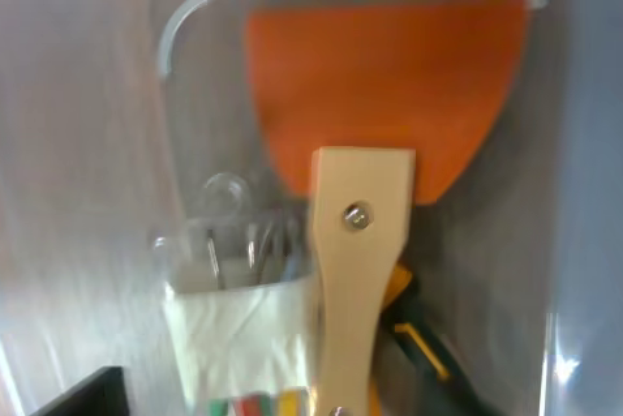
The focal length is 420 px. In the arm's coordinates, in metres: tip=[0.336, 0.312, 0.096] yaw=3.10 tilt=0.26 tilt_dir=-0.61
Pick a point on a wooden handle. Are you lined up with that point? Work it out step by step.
Wooden handle: at (364, 176)
Where the gripper would land: (309, 267)
Gap right in the image ≈ 0.018 m
Gap up in the image ≈ 0.041 m
Image right, in the arm's axes = (cos(yaw), sin(yaw)) = (cos(3.10), sin(3.10)) = (-0.999, 0.042)
Image up, in the arm's axes = (-sin(yaw), cos(yaw)) = (-0.042, -0.999)
Move = gap right · image right + gap up · image up = 0.018 · (-0.999, 0.042) + 0.041 · (-0.042, -0.999) = (-0.020, -0.040) m
New position = tip + move = (0.336, 0.312) + (-0.020, -0.040) = (0.316, 0.272) m
Length of the move = √((-0.020)² + (-0.040)²) = 0.045 m
Lined up (within 0.02 m)? 0.045 ≥ 0.02, so no
